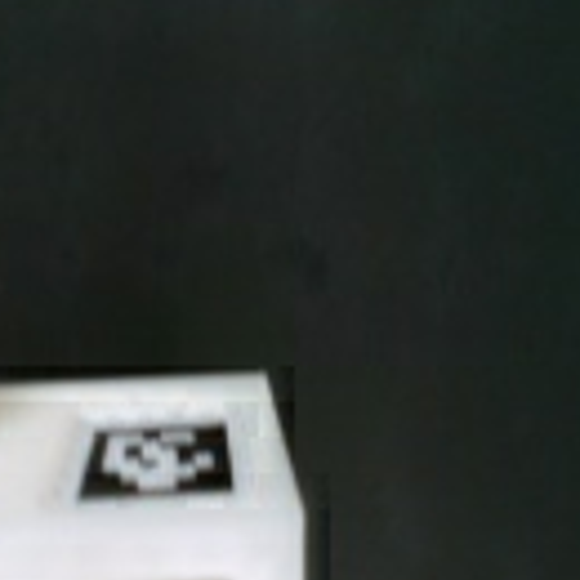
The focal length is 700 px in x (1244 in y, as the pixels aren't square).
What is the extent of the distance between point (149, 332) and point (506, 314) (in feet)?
0.275

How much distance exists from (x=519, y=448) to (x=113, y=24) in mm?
111

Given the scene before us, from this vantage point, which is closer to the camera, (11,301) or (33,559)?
(33,559)

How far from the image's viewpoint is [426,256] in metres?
0.167

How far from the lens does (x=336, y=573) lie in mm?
173

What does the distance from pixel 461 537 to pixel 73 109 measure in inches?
4.28

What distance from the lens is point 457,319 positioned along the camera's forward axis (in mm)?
170

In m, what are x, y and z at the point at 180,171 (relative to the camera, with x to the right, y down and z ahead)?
(-0.025, -0.015, 0.158)

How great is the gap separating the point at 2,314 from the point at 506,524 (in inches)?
4.87

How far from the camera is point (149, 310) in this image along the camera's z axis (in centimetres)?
16.0

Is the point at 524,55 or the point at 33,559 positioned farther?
the point at 524,55

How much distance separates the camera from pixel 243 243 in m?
0.161

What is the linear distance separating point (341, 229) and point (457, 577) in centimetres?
5.8

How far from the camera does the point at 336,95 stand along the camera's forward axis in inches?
6.32

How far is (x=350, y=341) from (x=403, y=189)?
2.3 cm

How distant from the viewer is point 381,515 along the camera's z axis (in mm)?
173

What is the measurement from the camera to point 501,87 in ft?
0.542

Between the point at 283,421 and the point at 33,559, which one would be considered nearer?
the point at 33,559

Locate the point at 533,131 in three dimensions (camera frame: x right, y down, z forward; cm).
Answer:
(5.5, -2.0, 16.7)

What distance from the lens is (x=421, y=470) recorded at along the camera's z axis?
17.3 centimetres

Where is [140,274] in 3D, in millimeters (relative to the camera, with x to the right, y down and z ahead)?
(-34, -2, 159)
